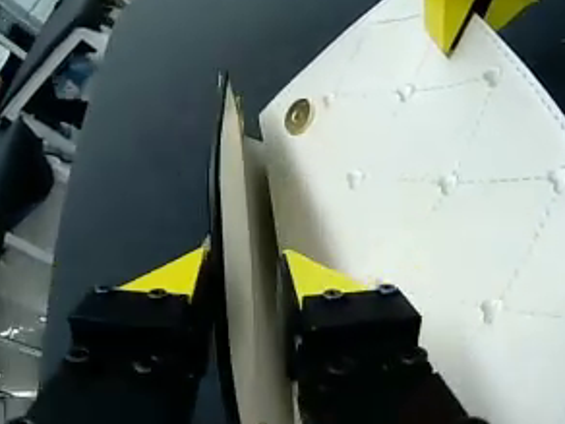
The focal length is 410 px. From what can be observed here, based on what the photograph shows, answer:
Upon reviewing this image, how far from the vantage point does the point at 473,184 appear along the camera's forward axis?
123 millimetres

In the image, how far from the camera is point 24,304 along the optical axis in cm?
212.9

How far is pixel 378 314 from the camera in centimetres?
8.7

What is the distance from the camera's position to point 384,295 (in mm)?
96

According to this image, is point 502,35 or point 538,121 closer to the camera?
point 538,121

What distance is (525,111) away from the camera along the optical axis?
0.114 metres

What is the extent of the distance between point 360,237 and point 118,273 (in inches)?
9.88

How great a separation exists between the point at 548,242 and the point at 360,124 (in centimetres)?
9.1

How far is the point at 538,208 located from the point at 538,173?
11mm

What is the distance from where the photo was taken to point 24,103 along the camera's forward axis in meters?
1.431

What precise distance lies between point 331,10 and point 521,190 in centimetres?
24.1

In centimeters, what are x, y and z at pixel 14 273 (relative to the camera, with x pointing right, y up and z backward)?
(-181.2, -54.0, -240.2)

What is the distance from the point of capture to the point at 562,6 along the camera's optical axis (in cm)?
16.6

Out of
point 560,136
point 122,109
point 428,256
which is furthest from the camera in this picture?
point 122,109

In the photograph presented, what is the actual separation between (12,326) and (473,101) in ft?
9.003

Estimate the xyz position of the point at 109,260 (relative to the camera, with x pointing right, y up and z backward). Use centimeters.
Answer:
(-15.3, -4.9, -34.6)

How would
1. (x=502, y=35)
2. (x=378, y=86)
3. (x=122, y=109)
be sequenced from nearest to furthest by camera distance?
(x=378, y=86)
(x=502, y=35)
(x=122, y=109)

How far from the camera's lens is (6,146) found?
940mm

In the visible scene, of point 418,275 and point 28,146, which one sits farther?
point 28,146

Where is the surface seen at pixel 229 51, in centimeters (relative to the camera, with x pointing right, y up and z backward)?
(-5.0, 15.3, -36.9)

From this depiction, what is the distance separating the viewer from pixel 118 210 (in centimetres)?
37.3

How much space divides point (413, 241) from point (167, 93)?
0.355m
